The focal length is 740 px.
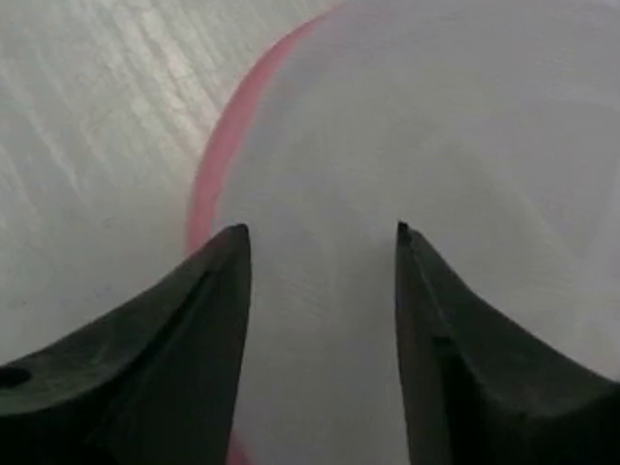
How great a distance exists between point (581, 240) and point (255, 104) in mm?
89

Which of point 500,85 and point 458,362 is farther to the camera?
point 500,85

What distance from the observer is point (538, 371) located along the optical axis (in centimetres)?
7.9

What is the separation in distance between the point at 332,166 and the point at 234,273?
47 mm

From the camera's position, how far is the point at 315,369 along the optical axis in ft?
0.550

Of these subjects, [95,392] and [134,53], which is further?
[134,53]

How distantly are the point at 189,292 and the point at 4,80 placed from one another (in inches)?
2.99

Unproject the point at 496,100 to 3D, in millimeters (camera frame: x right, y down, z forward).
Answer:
(46, -33, 180)

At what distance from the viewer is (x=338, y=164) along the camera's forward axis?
170mm

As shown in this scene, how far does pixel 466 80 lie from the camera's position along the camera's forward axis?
178 mm

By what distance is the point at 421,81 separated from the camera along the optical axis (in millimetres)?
176

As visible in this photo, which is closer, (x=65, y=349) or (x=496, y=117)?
(x=65, y=349)

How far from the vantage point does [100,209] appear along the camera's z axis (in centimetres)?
15.9

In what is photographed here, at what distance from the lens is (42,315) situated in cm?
15.7

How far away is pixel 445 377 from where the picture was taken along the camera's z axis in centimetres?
8.0

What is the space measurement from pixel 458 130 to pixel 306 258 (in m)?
0.049

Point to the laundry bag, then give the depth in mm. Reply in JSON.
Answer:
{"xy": [539, 177], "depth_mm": 183}

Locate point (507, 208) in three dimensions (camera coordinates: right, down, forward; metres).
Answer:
(0.049, -0.006, 0.180)
